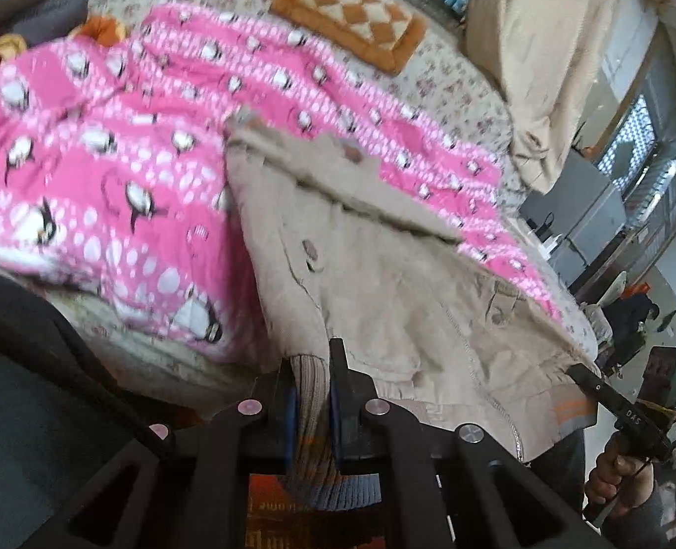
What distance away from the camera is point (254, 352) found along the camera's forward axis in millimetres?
280

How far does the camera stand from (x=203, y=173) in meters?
0.287

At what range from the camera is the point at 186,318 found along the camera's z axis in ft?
0.803

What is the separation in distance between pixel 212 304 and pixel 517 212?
4.056ft

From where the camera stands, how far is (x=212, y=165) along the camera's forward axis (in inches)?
11.88

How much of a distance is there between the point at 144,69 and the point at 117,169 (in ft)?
1.420

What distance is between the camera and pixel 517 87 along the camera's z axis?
0.875m

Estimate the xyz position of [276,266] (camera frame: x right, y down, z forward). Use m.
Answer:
(-0.027, -0.003, 0.131)

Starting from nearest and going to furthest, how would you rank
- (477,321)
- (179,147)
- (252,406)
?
1. (252,406)
2. (477,321)
3. (179,147)

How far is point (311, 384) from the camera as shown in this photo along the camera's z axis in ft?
0.302

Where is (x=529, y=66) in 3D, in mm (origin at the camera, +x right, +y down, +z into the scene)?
(785, -813, 816)

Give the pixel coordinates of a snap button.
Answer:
(310, 249)

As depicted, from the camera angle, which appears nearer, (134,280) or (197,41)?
(134,280)

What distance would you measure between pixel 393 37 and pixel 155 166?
751 millimetres

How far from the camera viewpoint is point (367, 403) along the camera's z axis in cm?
7.3

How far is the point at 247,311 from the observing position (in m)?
0.271

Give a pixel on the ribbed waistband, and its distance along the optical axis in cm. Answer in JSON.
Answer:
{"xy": [315, 432], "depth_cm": 8.5}

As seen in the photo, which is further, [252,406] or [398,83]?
[398,83]

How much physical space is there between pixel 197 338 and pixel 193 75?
0.593 meters
